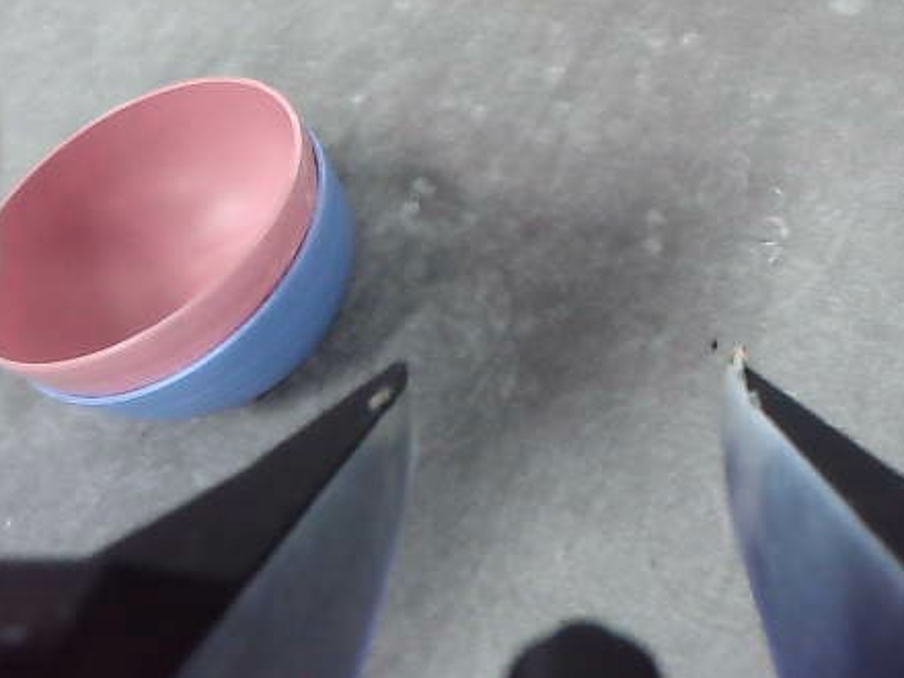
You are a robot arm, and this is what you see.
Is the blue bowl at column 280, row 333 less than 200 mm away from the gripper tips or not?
No
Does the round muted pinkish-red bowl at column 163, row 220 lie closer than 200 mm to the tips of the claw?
No
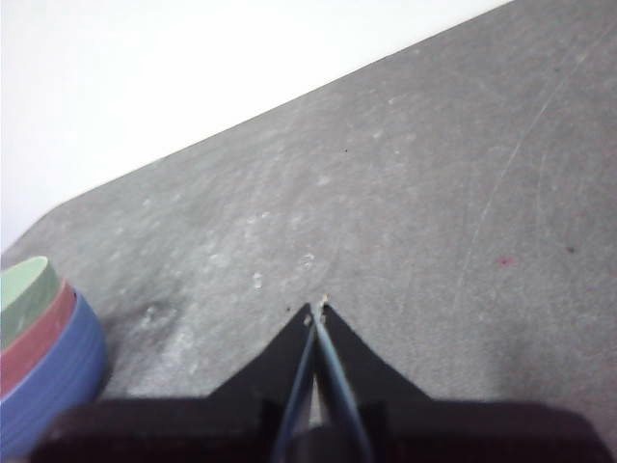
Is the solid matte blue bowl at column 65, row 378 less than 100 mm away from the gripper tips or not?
No
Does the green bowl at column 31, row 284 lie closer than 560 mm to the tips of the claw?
Yes
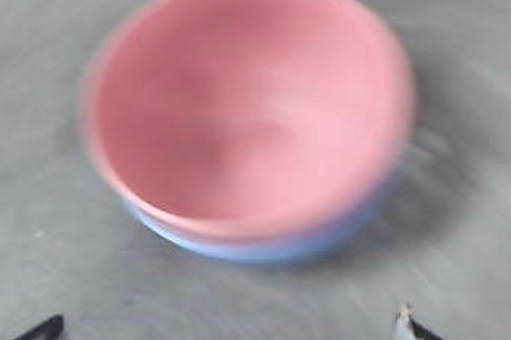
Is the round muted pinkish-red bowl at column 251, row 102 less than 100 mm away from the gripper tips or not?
No
